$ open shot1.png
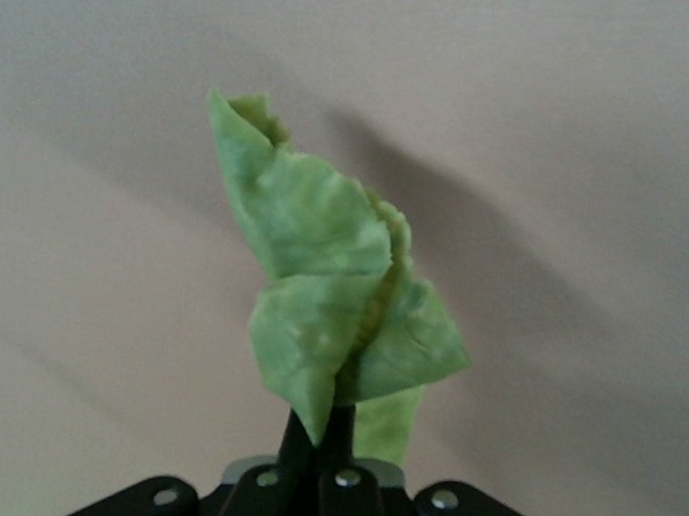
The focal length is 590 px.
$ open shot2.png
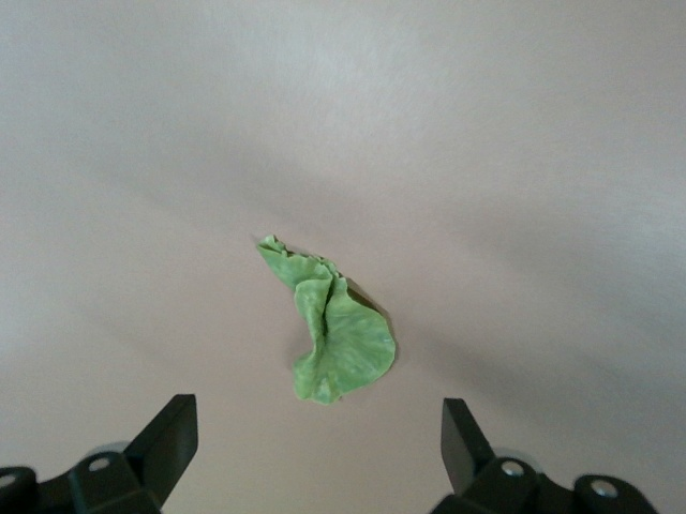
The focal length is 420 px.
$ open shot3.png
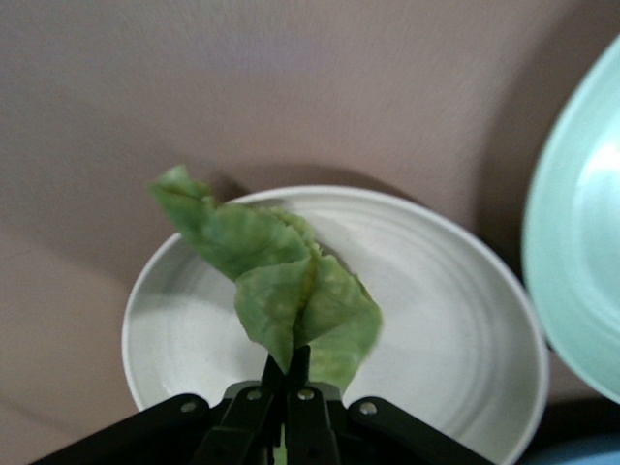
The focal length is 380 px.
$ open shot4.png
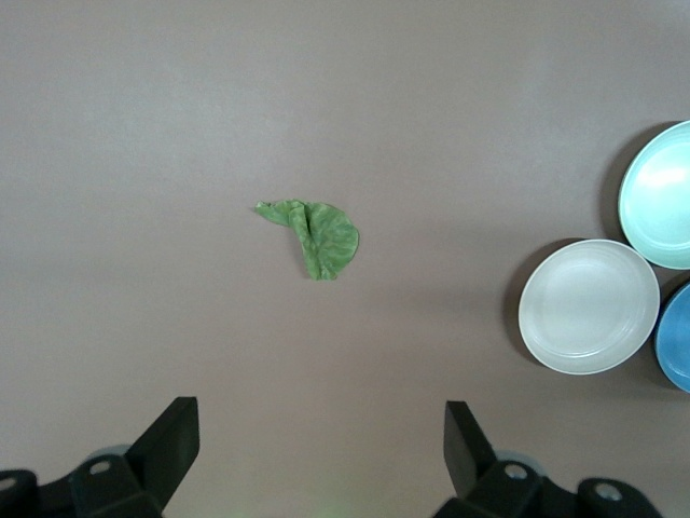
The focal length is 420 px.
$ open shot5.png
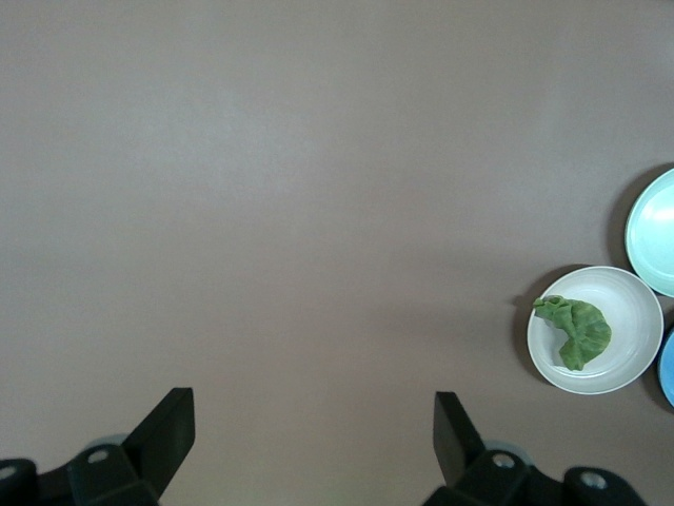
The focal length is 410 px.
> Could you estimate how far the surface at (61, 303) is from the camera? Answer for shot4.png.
Depth: 0.598m.
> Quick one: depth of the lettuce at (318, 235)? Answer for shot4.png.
Its depth is about 0.571m.
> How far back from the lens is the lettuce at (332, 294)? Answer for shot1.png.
Close to 0.146m.
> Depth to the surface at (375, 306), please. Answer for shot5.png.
I'd estimate 0.631m.
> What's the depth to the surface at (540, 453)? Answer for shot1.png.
0.234m from the camera.
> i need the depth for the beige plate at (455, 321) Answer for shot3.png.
About 0.173m.
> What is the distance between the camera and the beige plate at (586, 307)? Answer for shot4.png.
Close to 0.595m.
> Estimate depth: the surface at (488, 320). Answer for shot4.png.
The camera is 0.608m from the surface at (488, 320).
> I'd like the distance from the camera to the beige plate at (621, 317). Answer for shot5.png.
I'd say 0.613m.
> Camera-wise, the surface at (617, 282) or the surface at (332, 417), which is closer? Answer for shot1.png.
The surface at (332, 417) is nearer the lens.
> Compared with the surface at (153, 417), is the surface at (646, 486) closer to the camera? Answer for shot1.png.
yes
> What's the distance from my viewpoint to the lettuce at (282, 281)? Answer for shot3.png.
Maybe 0.145m.
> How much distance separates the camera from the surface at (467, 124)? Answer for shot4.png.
The depth is 0.552m.
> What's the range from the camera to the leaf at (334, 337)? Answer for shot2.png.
It's roughly 0.338m from the lens.
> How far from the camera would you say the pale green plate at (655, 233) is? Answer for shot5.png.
It's roughly 0.594m from the lens.
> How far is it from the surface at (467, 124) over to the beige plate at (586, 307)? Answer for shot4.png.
0.310m
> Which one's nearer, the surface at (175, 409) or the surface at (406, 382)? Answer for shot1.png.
The surface at (406, 382) is in front.
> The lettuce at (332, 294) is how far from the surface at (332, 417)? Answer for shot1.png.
Around 0.032m, point to point.
